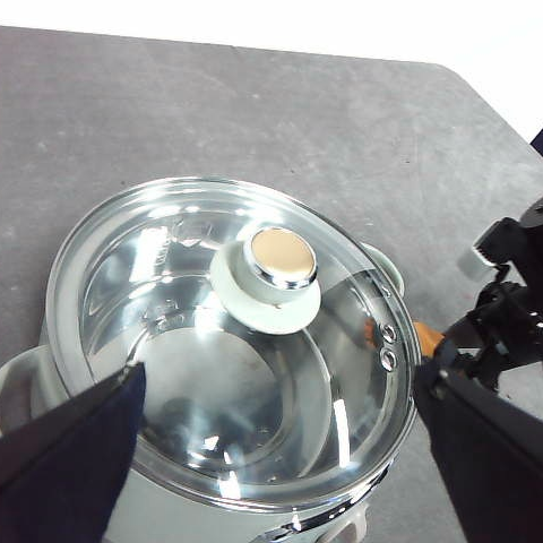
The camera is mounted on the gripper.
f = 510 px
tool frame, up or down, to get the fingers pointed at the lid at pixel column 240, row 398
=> Down.
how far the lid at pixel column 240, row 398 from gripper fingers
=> 0.300 m.
